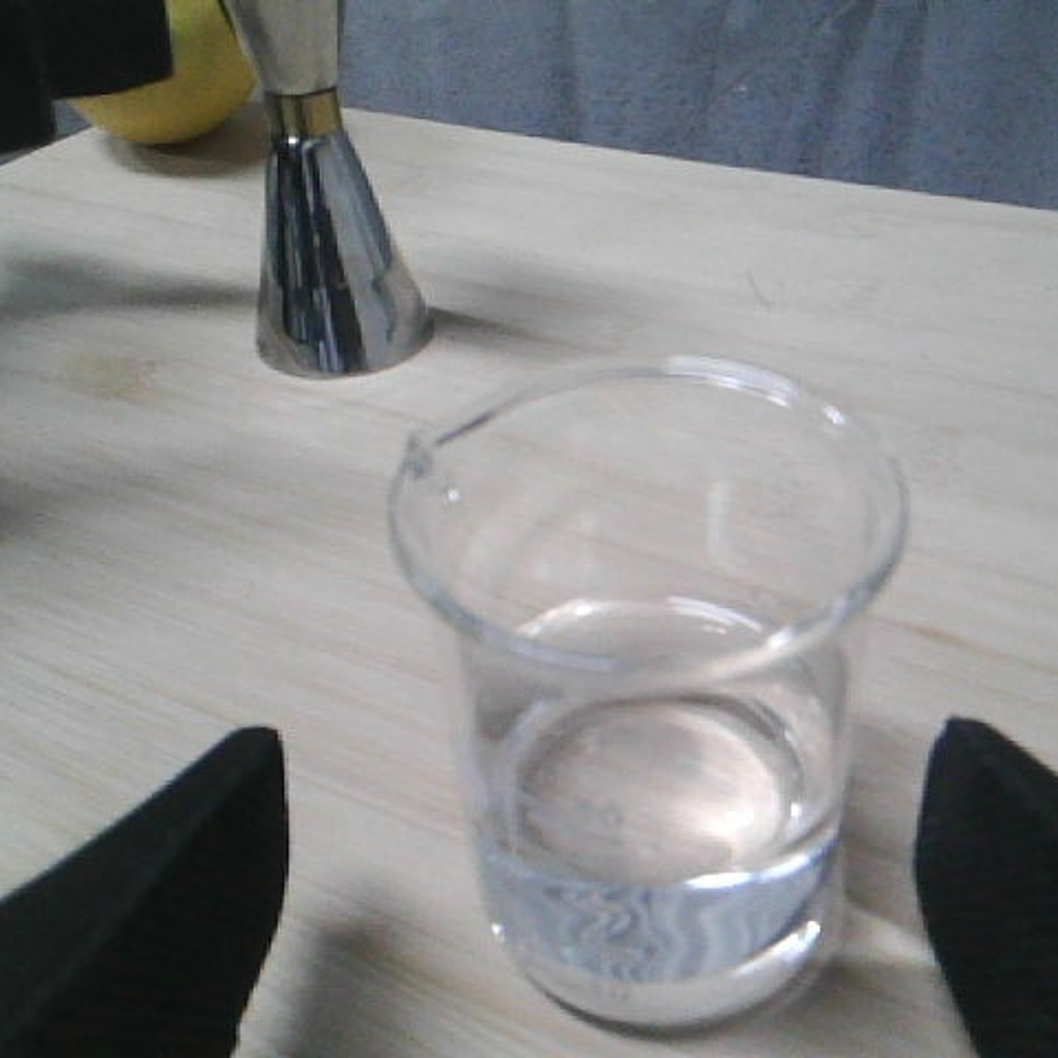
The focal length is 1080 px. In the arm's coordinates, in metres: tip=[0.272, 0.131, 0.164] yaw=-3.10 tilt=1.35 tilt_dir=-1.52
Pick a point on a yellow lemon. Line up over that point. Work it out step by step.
Yellow lemon: pixel (208, 87)
Going straight down, the gripper lands at: (640, 932)
Error right in the image ≈ -0.116 m
Error up in the image ≈ 0.262 m
Image right, in the arm's axes = (cos(yaw), sin(yaw)) = (cos(-3.10), sin(-3.10)) = (-0.999, -0.042)
Image up, in the arm's axes = (-sin(yaw), cos(yaw)) = (0.042, -0.999)
Move = error right * image right + error up * image up = -0.116 * (-0.999, -0.042) + 0.262 * (0.042, -0.999) = (0.127, -0.257) m
Goal = tip + move = (0.272, 0.131) + (0.127, -0.257) = (0.399, -0.126) m
Length of the move = sqrt(0.127^2 + (-0.257)^2) = 0.287 m
Already lined up (within 0.02 m)? 0.287 >= 0.02, so no
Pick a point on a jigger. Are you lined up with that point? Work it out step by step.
Jigger: pixel (340, 298)
Going straight down, the gripper lands at: (640, 932)
Error right in the image ≈ -0.058 m
Error up in the image ≈ 0.140 m
Image right, in the arm's axes = (cos(yaw), sin(yaw)) = (cos(-3.10), sin(-3.10)) = (-0.999, -0.042)
Image up, in the arm's axes = (-sin(yaw), cos(yaw)) = (0.042, -0.999)
Move = error right * image right + error up * image up = -0.058 * (-0.999, -0.042) + 0.140 * (0.042, -0.999) = (0.064, -0.137) m
Goal = tip + move = (0.272, 0.131) + (0.064, -0.137) = (0.336, -0.006) m
Length of the move = sqrt(0.064^2 + (-0.137)^2) = 0.151 m
Lined up (within 0.02 m)? 0.151 >= 0.02, so no
